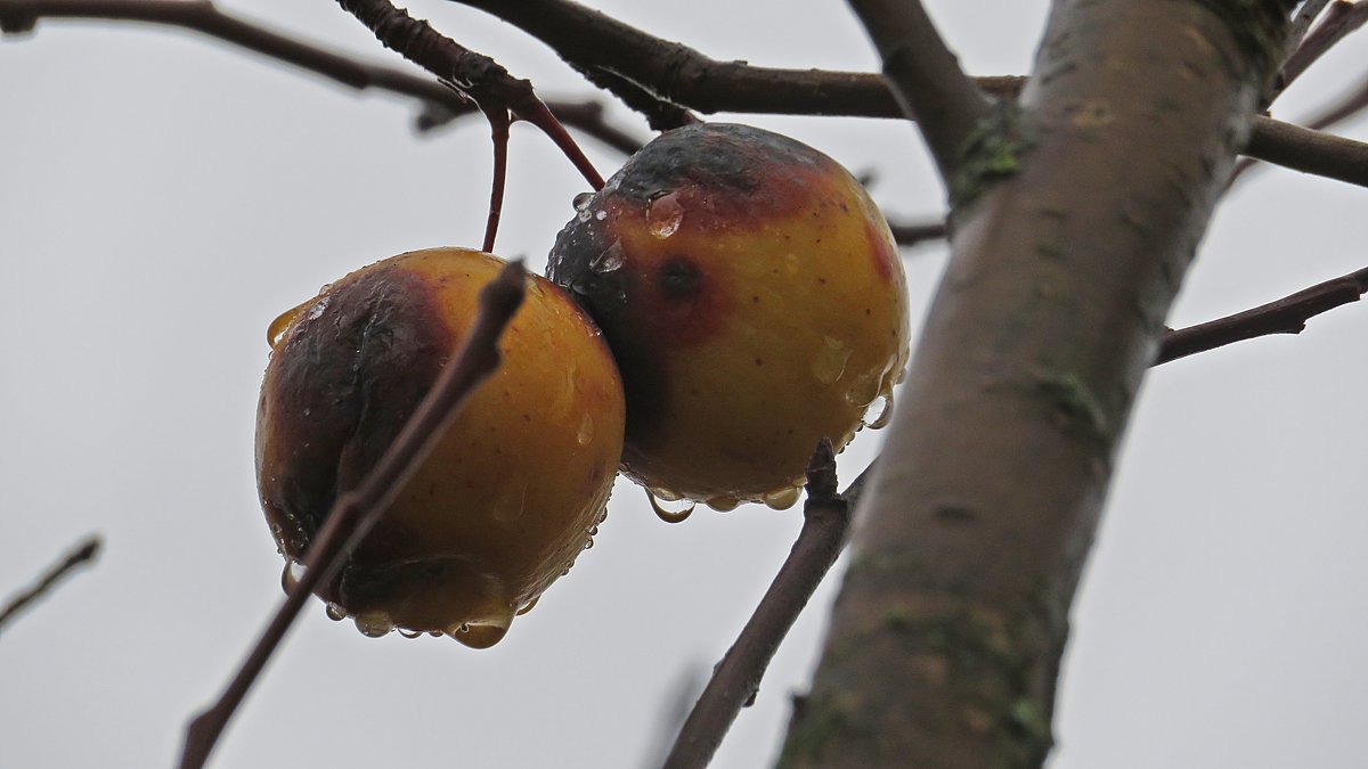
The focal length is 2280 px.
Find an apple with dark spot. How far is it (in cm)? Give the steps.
Pixel: (739, 310)
Edge pixels: (700, 127), (778, 506)
Span in the image = sqrt((778 - 700)**2 + (506 - 127)**2) = 387 px
Physical span ~ 3.7 cm
Distance = focal length * physical span / span in the image = 2280 * 3.7 / 387 = 21.8 cm
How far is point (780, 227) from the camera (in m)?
0.215
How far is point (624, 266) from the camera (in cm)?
21.8
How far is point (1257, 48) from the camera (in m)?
0.163
